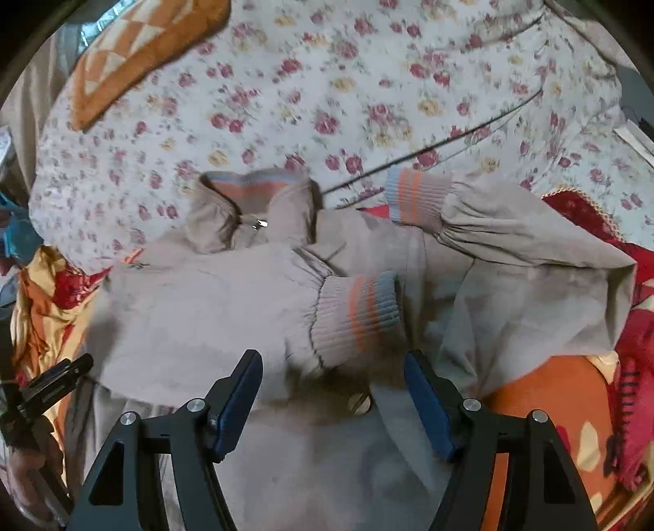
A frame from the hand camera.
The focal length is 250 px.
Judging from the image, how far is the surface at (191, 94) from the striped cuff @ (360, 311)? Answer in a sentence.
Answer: They're about 37.0 centimeters apart.
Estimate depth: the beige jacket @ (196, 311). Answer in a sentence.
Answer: The depth is 22.0 centimeters.
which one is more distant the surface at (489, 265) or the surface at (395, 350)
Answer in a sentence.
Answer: The surface at (489, 265) is further.
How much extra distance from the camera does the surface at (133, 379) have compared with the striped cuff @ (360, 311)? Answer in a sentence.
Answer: My estimate is 3.8 centimeters.
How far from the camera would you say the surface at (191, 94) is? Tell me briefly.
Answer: Somewhere near 23.9 centimeters.
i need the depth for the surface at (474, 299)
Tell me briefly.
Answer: Depth: 14.4 centimeters.
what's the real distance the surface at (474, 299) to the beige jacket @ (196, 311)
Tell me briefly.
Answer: Best guess: 23.5 centimeters.
